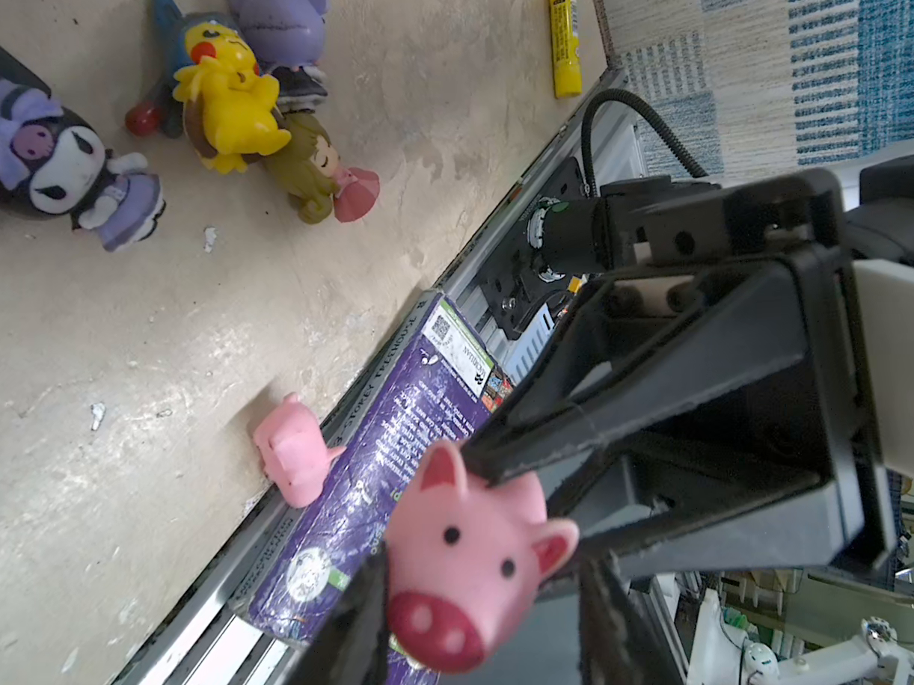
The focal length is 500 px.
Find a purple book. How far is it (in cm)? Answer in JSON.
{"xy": [435, 390], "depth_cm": 32.0}
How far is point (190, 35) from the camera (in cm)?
19.6
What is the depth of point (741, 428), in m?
0.138
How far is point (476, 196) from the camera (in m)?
0.394
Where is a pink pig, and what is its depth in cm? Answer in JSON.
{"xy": [475, 540], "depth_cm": 9.0}
